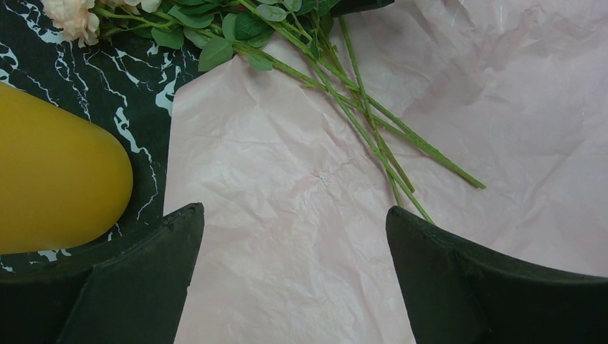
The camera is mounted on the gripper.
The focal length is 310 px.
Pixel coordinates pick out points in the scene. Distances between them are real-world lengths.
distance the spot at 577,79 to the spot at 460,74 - 0.15 metres
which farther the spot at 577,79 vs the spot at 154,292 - the spot at 577,79
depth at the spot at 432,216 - 0.33 metres
